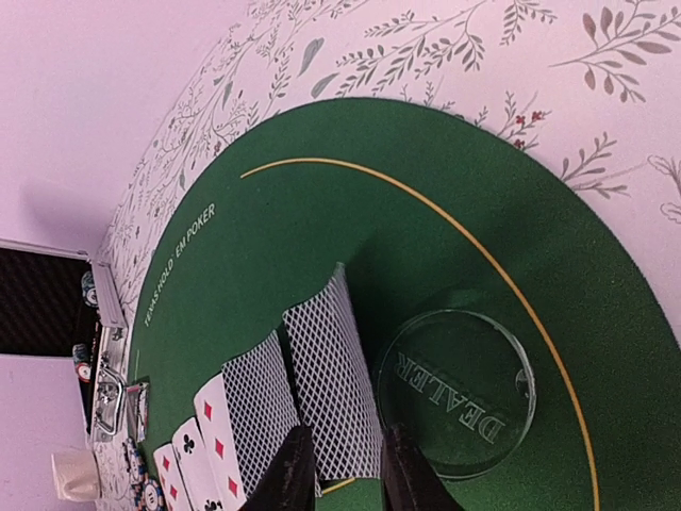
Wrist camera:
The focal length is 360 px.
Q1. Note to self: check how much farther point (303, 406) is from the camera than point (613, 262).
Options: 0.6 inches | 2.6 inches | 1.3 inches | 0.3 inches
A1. 2.6 inches

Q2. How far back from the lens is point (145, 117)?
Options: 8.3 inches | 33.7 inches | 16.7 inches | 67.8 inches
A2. 16.7 inches

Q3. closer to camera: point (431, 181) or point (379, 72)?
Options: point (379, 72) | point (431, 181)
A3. point (431, 181)

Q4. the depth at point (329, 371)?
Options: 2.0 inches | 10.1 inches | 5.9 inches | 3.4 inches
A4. 5.9 inches

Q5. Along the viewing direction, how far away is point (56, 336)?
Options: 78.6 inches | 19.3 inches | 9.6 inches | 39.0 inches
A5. 19.3 inches

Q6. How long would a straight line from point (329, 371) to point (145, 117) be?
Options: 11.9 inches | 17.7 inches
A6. 17.7 inches

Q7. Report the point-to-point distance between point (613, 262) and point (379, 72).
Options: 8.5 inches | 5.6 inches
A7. 5.6 inches

